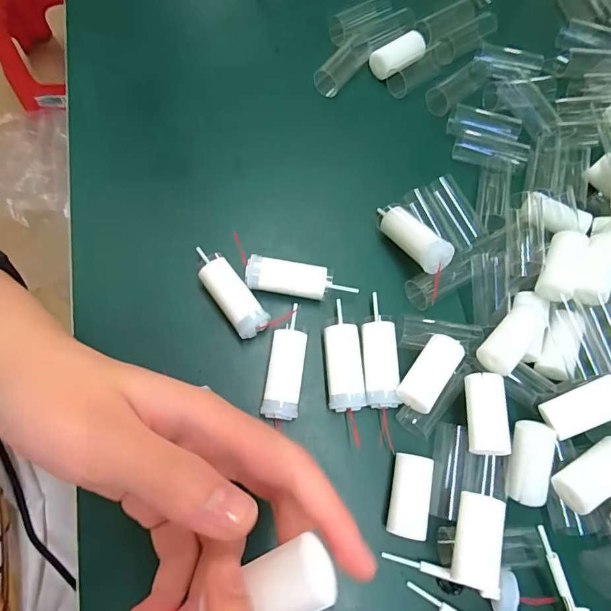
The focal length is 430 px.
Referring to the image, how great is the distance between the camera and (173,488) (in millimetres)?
124

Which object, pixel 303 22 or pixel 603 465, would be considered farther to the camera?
pixel 303 22

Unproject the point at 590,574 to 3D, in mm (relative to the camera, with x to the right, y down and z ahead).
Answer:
(150, 141, 224)

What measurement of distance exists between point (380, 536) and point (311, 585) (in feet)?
0.388

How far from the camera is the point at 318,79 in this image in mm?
314

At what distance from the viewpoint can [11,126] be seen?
106.5 cm

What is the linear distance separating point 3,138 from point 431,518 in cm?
120.8

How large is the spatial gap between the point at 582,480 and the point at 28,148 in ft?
4.030

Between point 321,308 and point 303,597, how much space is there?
0.168m

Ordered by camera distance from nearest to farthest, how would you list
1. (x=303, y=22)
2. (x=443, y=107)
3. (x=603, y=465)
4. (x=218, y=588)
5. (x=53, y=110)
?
1. (x=218, y=588)
2. (x=603, y=465)
3. (x=443, y=107)
4. (x=303, y=22)
5. (x=53, y=110)

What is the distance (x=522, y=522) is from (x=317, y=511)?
144mm

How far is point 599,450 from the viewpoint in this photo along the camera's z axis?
224mm

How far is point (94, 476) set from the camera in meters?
0.133

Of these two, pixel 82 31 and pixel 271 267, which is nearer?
pixel 271 267

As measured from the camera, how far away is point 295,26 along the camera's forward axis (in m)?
0.371

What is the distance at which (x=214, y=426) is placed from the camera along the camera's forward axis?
0.153m

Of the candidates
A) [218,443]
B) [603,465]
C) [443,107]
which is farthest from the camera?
[443,107]

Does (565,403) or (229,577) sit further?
(565,403)

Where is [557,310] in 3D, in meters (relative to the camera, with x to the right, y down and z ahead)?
(0.157, 0.003, 0.265)

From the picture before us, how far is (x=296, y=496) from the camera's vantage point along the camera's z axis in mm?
150

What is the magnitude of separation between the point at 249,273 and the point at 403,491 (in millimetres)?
150

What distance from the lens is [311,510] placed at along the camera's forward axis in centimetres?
14.9

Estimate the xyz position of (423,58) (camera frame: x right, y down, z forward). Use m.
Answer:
(0.092, -0.193, 0.333)
